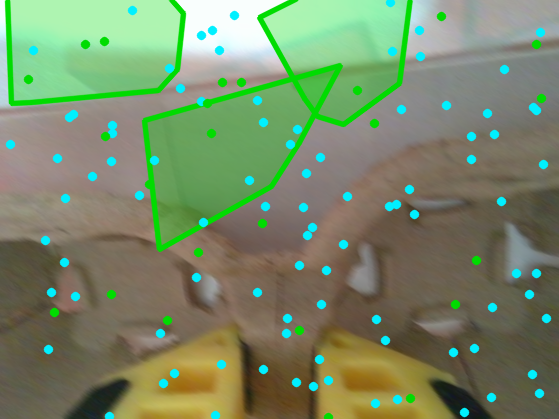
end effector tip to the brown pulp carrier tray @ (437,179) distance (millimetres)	58
